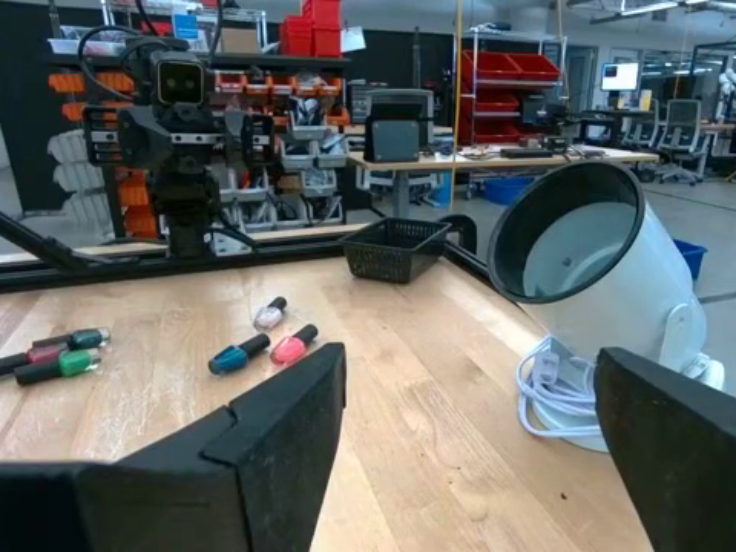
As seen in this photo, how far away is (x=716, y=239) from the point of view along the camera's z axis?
3658mm

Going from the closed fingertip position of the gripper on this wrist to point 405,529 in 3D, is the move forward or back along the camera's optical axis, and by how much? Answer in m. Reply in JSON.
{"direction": "forward", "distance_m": 0.178}

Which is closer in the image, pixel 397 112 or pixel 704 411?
pixel 704 411

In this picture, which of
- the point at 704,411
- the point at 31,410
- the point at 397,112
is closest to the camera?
the point at 704,411

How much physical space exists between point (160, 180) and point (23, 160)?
3.509 m

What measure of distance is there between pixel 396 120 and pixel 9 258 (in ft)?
6.283

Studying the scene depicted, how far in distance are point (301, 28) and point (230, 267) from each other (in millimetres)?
1820

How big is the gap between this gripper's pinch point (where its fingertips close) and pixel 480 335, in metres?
0.423

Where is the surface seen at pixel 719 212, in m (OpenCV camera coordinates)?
(3.364, -0.611, 4.399)

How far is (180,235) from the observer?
2.326 ft

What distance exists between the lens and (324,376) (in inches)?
3.52

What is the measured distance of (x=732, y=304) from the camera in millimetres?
2558

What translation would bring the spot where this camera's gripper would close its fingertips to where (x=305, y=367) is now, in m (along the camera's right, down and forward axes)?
(-0.033, -0.003, -0.015)

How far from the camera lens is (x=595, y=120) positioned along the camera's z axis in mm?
4648

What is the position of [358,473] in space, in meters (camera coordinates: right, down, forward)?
(-0.006, 0.132, 0.332)

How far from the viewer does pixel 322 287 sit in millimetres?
653

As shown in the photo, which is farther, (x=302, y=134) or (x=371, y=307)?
(x=302, y=134)

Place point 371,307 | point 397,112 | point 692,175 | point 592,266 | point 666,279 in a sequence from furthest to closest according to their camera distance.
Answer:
point 692,175 → point 397,112 → point 371,307 → point 592,266 → point 666,279

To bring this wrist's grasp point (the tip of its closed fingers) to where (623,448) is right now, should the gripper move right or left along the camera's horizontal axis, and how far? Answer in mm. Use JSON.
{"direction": "right", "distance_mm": 26}

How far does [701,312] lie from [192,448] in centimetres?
36.6

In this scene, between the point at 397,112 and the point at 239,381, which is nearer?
the point at 239,381

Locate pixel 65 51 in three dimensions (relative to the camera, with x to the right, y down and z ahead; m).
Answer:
(-1.351, -1.009, 2.357)

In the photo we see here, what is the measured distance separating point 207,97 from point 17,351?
0.317 meters

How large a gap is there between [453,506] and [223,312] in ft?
1.240

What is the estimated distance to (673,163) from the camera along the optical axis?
5.199 m

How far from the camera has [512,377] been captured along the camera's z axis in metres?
0.434

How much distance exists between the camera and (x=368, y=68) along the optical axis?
13.708 ft
